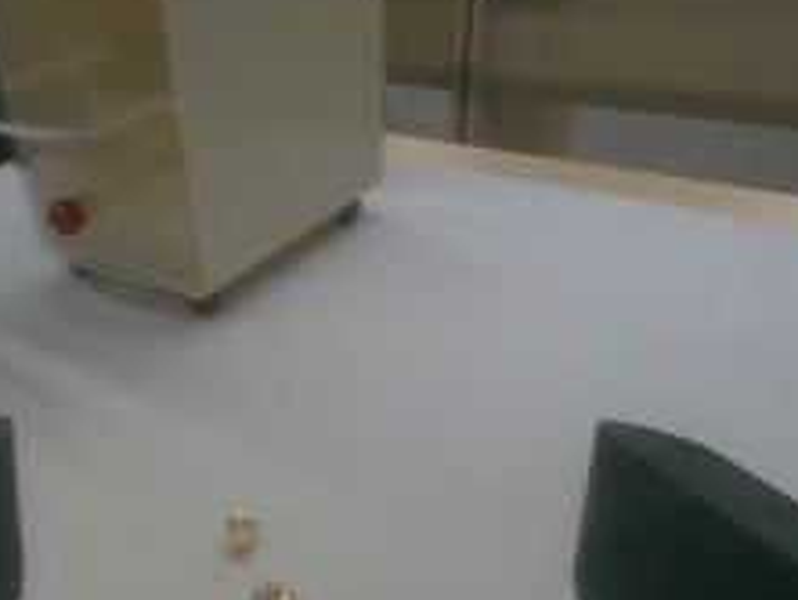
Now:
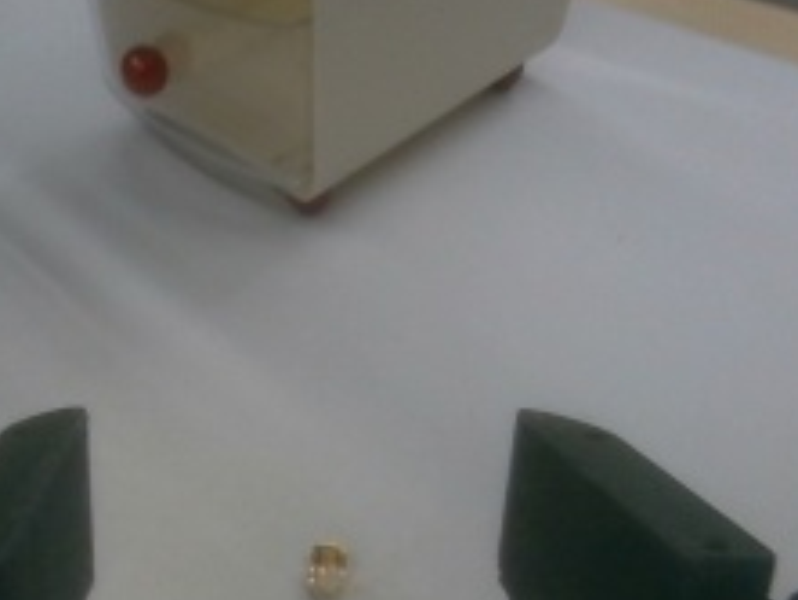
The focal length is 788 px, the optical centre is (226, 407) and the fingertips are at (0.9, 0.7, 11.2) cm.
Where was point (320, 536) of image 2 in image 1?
[231, 511]
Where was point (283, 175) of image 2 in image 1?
[180, 283]
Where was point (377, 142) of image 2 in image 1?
[251, 255]
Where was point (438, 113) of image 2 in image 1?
[297, 234]
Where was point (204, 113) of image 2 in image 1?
[116, 250]
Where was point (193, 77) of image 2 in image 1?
[105, 218]
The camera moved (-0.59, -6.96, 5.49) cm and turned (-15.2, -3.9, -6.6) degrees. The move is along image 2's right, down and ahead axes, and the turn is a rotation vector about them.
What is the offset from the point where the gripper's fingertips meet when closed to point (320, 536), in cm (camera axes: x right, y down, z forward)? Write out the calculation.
In image 1: (231, 511)
Lens distortion: small
Corrected for the turn = (231, 511) rotated by (15.2, 3.9, 6.6) degrees = (285, 304)
Disparity in y = 304 - 536 = -232 px
Pixels from centre = 304 - 407 = -103 px
Depth = (focal length × move down - pixels from centre × move ahead) / disparity = (788 × (-6.96) - (-103) × 5.49) / (-232) = (-5484.48 - (-565.47)) / (-232) = -4919.01 / (-232) = 21.2 cm
Right of the camera = (x - centre x) × depth / focal length = (320 - 226) × 21.2 / 788 = 2.5 cm
Down from the camera = (y - centre y) × depth / focal length = (536 - 407) × 21.2 / 788 = 3.5 cm
From the fingertips = (right, down, depth) - fingertips = (2.5, 3.5, 21.2) - (0.9, 0.7, 11.2) = (1.6, 2.8, 10.0) cm
Between the fingers? no
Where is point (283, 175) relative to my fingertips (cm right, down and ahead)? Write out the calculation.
In image 1: (180, 283)
Lens distortion: small
Corrected for the turn = (180, 283) rotated by (15.2, 3.9, 6.6) degrees = (261, 53)
Disparity in y = 53 - 175 = -122 px
Pixels from centre = 53 - 407 = -354 px
Depth = (focal length × move down - pixels from centre × move ahead) / disparity = (788 × (-6.96) - (-354) × 5.49) / (-122) = (-5484.48 - (-1943.46)) / (-122) = -3541.02 / (-122) = 29.0 cm
Right of the camera = (x - centre x) × depth / focal length = (283 - 226) × 29.0 / 788 = 2.1 cm
Down from the camera = (y - centre y) × depth / focal length = (175 - 407) × 29.0 / 788 = -8.5 cm
From the fingertips = (right, down, depth) - fingertips = (2.1, -8.5, 29.0) - (0.9, 0.7, 11.2) = (1.2, -9.2, 17.8) cm
Between the fingers? no
